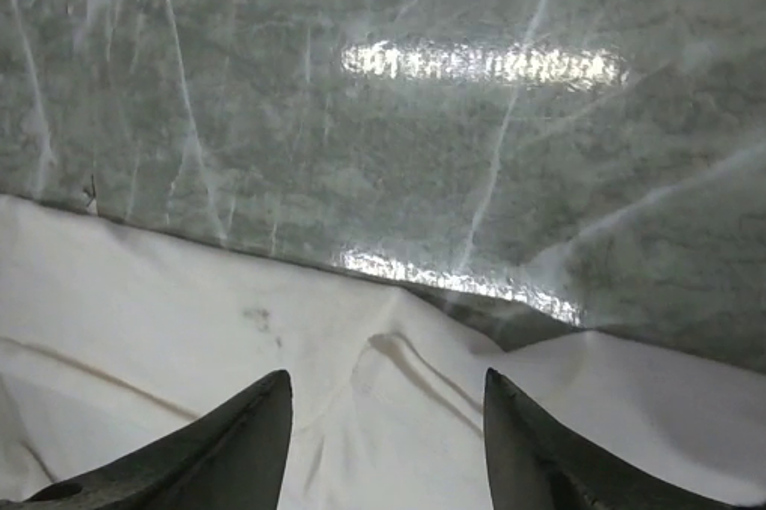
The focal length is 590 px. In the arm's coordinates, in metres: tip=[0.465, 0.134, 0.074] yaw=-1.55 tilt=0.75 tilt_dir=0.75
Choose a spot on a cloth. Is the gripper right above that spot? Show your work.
Cloth: at (74, 337)
Spot straight below the gripper: (483, 318)
Offset right in the image: about -0.251 m
Offset up in the image: about -0.058 m
Image right, in the arm's axes = (cos(yaw), sin(yaw)) = (cos(-1.55), sin(-1.55)) = (0.021, -1.000)
Image up, in the arm's axes = (-sin(yaw), cos(yaw)) = (1.000, 0.021)
Move = offset right * image right + offset up * image up = -0.251 * (0.021, -1.000) + (-0.058) * (1.000, 0.021) = (-0.063, 0.250) m
Target = tip + move = (0.465, 0.134) + (-0.063, 0.250) = (0.402, 0.384) m
Length of the move = sqrt((-0.063)^2 + 0.250^2) = 0.258 m
Lined up (within 0.02 m)? 0.258 >= 0.02, so no
